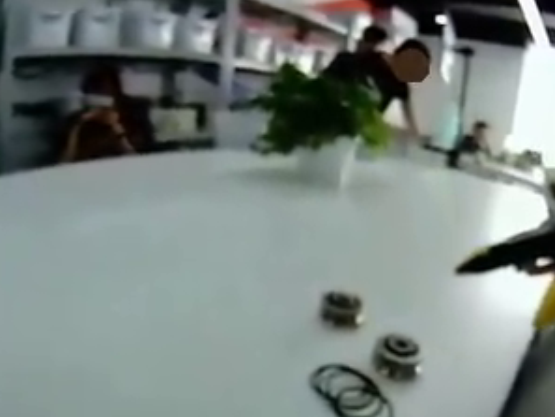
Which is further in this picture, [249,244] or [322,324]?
[249,244]

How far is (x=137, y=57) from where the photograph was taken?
7.108 ft

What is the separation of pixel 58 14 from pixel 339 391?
2207 mm

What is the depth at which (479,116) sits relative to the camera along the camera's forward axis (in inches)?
185.71

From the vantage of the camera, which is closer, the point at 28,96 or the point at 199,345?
the point at 199,345

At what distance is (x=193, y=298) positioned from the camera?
0.37m

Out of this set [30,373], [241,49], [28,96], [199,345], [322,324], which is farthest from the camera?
[241,49]

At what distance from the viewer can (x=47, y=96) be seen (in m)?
2.17

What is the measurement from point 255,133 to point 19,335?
1.33 metres

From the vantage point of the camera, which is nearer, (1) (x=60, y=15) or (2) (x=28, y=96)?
(1) (x=60, y=15)

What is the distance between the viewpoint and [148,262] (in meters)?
0.45

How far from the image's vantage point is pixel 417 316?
38.1cm

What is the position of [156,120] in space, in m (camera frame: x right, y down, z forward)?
(-0.784, -0.602, 2.502)

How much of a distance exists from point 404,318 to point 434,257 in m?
0.23

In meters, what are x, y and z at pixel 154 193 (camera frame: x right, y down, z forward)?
(-0.243, -0.036, 0.766)

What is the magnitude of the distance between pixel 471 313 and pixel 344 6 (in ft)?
13.98

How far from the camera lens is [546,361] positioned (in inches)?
11.78

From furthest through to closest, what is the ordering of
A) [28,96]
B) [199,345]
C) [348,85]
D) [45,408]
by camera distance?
1. [28,96]
2. [348,85]
3. [199,345]
4. [45,408]

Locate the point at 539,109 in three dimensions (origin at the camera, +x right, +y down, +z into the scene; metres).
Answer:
(3.229, -1.428, 4.136)

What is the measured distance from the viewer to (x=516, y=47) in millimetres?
4241

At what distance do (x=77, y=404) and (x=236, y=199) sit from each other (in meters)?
0.58

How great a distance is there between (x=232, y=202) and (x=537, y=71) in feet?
16.71

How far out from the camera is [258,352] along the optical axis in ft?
0.97
